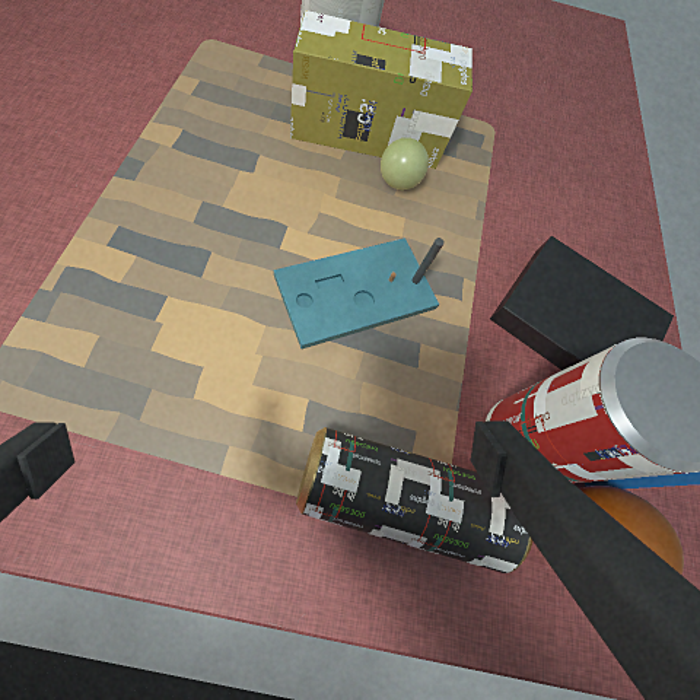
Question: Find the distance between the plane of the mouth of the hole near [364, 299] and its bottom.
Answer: about 4 millimeters

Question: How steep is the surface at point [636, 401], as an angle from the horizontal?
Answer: about 0 degrees

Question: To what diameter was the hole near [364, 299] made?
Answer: about 17 millimeters

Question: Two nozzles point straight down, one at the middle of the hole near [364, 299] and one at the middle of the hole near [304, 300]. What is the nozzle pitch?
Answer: about 48 millimeters

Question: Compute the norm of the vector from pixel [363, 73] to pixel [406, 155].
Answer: about 71 millimeters

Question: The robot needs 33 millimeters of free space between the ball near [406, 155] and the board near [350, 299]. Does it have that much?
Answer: yes

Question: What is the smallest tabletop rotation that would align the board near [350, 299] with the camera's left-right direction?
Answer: about 22 degrees

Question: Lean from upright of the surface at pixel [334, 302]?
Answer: about 90 degrees

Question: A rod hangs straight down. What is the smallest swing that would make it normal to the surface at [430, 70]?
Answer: about 0 degrees

